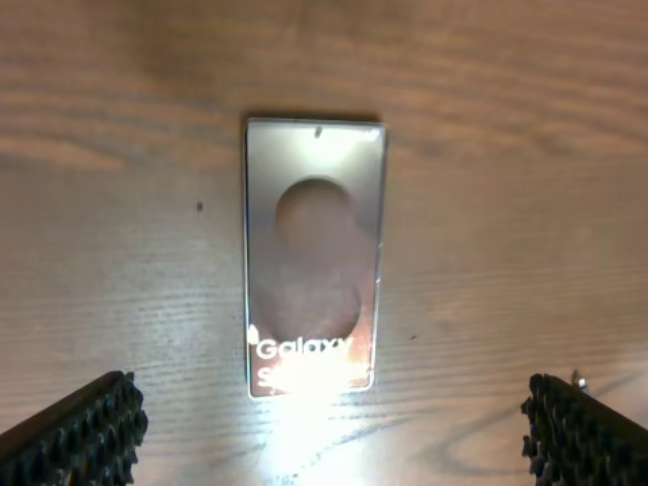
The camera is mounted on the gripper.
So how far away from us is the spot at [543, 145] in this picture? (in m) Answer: 0.274m
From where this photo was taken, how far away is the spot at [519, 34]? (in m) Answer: 0.251m
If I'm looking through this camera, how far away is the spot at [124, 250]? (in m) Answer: 0.236m
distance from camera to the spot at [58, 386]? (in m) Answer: 0.247m
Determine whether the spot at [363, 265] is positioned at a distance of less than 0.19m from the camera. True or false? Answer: false
